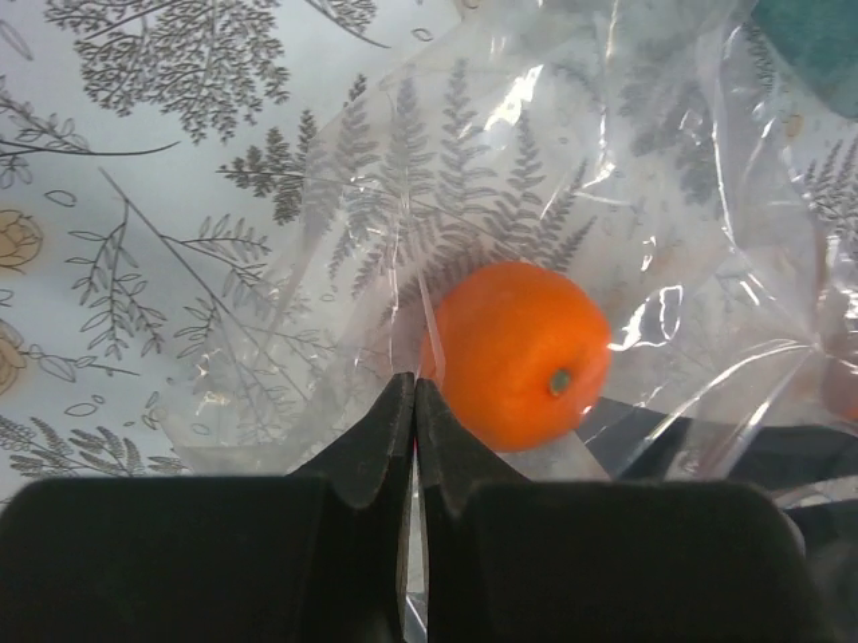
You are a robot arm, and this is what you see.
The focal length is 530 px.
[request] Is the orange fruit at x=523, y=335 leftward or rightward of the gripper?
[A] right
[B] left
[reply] [A] right
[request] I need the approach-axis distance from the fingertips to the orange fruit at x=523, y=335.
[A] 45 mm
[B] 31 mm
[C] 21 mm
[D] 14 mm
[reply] [B] 31 mm
